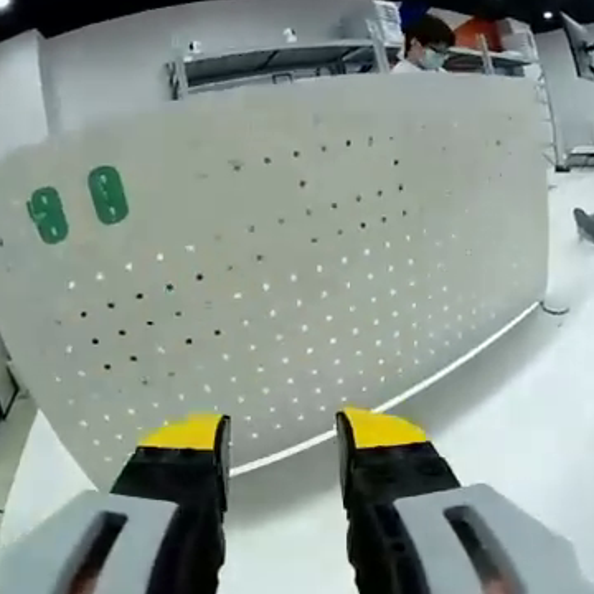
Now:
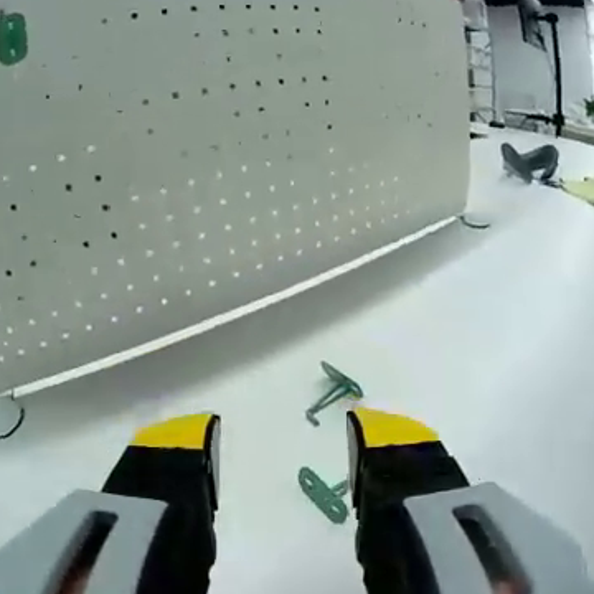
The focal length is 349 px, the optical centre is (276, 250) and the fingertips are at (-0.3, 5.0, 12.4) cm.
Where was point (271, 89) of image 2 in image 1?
[347, 210]
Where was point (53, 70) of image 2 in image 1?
[148, 221]
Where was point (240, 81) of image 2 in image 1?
[316, 206]
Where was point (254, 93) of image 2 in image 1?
[331, 215]
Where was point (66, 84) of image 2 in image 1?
[161, 235]
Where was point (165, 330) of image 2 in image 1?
[266, 441]
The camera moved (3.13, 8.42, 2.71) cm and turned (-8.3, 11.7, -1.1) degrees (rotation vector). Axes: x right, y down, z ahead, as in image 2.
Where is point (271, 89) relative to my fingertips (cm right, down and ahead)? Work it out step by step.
In image 1: (347, 210)
Lens distortion: too large to triangulate
Depth ≈ 29.9 cm
Right of the camera ≈ -0.4 cm
Down from the camera ≈ -14.9 cm
From the fingertips = (right, down, depth) - fingertips = (-0.4, -14.9, 29.9) - (-0.3, 5.0, 12.4) = (-0.1, -19.9, 17.5) cm
Is that point where the fingertips would close? no
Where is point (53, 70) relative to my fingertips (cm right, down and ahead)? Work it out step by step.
In image 1: (148, 221)
Lens distortion: too large to triangulate
Depth ≈ 20.1 cm
Right of the camera ≈ -17.1 cm
Down from the camera ≈ -13.9 cm
From the fingertips = (right, down, depth) - fingertips = (-17.1, -13.9, 20.1) - (-0.3, 5.0, 12.4) = (-16.8, -18.9, 7.7) cm
Is that point where the fingertips would close? no
